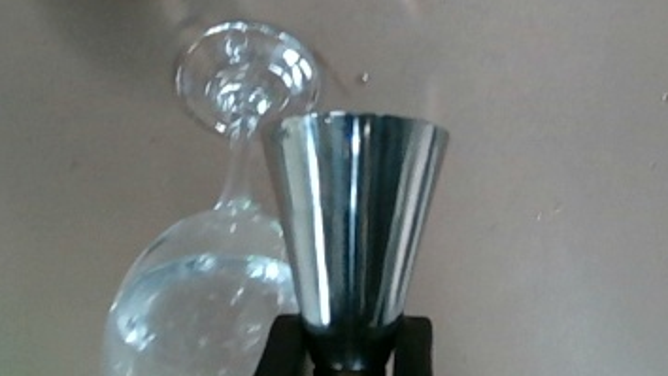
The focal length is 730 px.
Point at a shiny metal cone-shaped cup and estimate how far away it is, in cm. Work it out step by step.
Position in the image: (355, 174)
Endpoints: (306, 329), (362, 113)
Size in the image = sqrt((362 - 306)**2 + (329 - 113)**2) = 223 px
True size ~ 4.4 cm
Depth = focal length * true size / size in the image = 730 * 4.4 / 223 = 14.4 cm
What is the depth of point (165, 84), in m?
0.355
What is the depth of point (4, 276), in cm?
43.5
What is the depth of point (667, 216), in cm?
45.5
